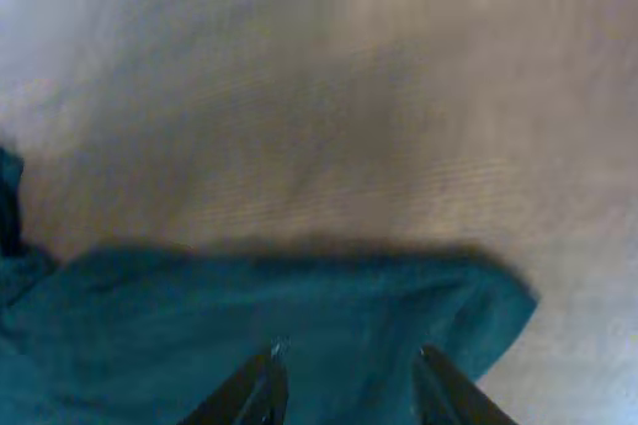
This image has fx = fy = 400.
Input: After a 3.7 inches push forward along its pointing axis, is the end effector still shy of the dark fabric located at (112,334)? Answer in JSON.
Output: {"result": true}
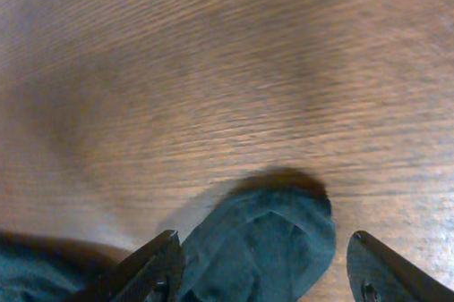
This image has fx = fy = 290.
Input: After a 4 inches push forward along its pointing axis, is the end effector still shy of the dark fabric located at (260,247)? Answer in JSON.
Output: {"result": false}
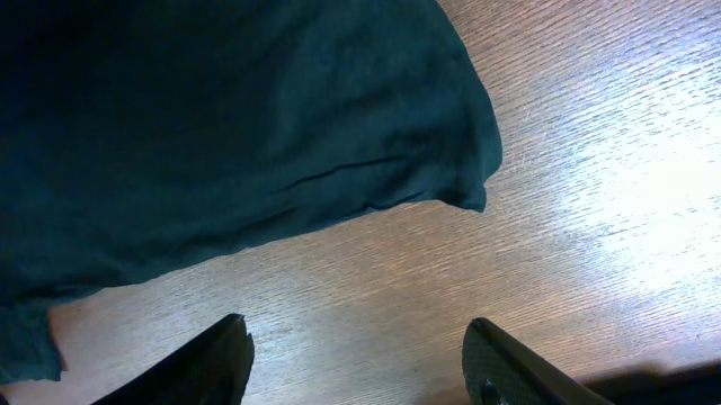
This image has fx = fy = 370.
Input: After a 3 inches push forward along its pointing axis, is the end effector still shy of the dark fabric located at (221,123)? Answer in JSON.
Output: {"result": true}
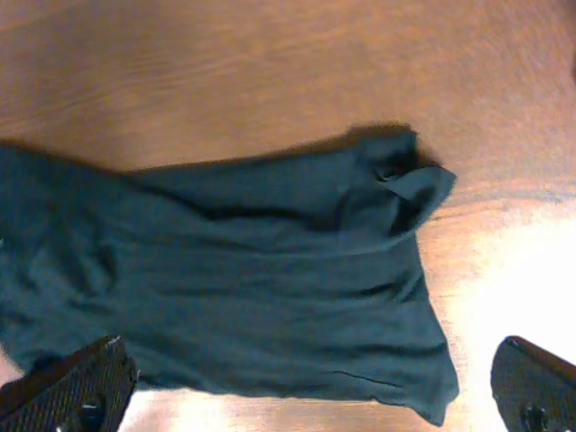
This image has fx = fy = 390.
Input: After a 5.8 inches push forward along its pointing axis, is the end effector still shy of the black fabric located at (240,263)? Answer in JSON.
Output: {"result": true}
